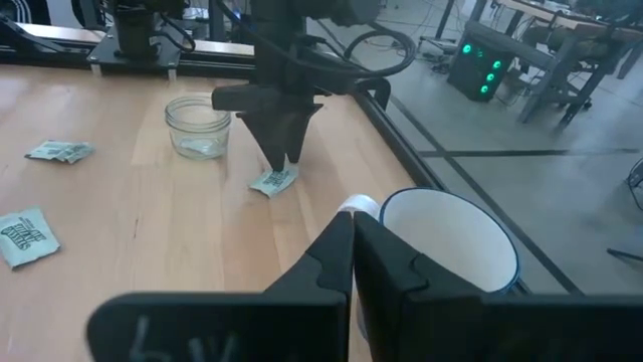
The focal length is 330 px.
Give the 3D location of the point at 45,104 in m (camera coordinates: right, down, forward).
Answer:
(-0.355, -0.100, 0.417)

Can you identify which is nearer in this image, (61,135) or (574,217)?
(61,135)

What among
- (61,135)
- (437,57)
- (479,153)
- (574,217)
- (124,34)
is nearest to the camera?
(61,135)

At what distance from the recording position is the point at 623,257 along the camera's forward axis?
1814 millimetres

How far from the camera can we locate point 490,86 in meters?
3.336

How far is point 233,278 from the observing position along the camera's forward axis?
270 mm

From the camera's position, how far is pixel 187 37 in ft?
1.895

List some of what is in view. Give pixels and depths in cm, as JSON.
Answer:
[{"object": "packet", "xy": [273, 181], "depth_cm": 37.3}]

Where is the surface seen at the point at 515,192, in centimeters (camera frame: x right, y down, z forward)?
(129.3, 7.4, 215.0)

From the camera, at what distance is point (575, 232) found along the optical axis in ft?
6.293

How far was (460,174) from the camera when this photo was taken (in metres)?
2.236

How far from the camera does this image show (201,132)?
1.195ft

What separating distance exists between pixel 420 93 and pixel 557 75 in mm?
1178

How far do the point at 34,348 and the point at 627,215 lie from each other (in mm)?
2950

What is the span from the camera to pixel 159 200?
0.322 meters

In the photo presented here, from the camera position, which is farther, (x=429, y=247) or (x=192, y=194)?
(x=192, y=194)

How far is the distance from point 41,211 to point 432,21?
470.5 centimetres

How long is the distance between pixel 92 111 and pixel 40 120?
0.055 metres
